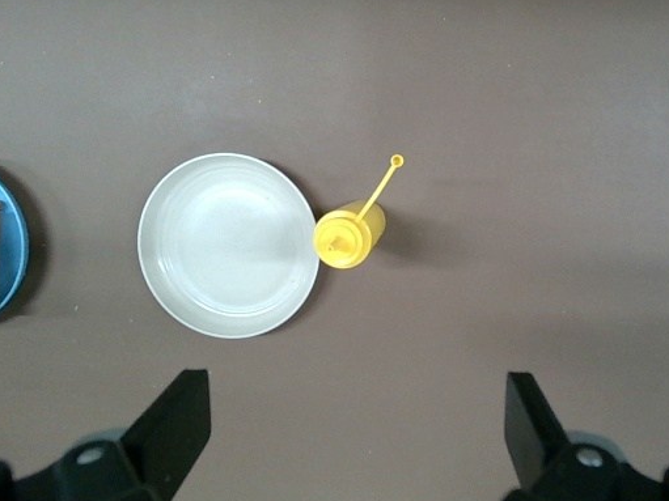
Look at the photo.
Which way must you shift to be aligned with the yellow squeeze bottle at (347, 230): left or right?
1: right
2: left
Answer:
2
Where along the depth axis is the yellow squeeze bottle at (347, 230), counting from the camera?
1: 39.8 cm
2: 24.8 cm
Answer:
1
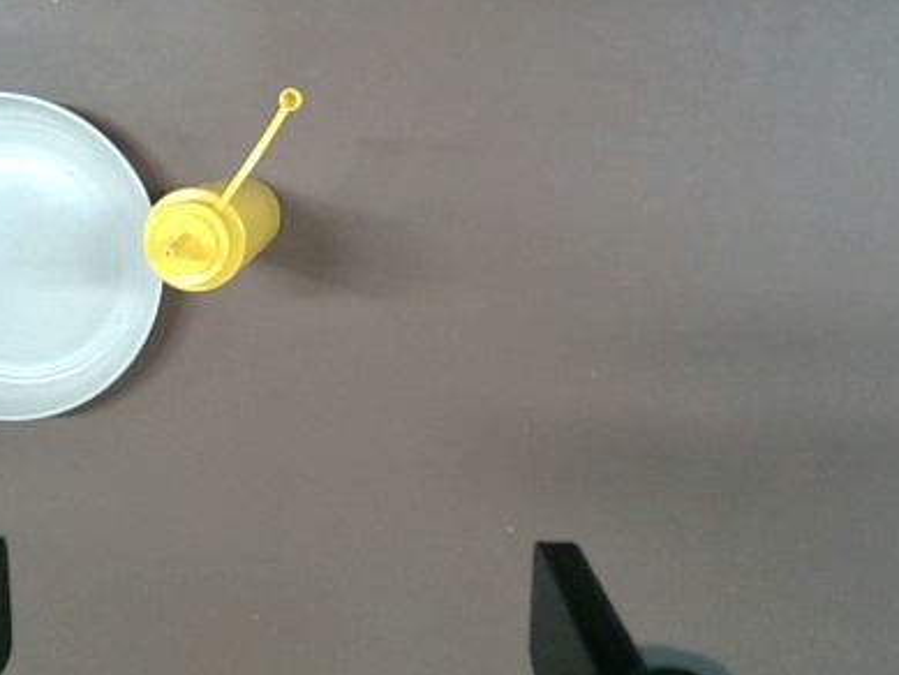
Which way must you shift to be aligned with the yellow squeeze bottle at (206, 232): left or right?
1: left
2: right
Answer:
1
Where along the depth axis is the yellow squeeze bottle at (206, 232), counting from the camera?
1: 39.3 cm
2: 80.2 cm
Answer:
1
